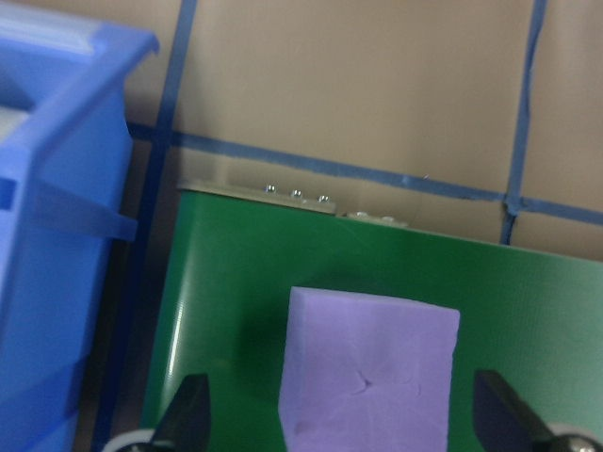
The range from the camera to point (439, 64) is 30.6 cm.
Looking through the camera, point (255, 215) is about 21.6 cm away.
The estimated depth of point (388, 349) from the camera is 16.6 cm.
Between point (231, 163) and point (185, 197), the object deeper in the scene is point (231, 163).
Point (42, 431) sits 20.3 cm from the camera.
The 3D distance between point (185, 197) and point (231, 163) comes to 7.6 cm.
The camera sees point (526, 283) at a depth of 23.0 cm.
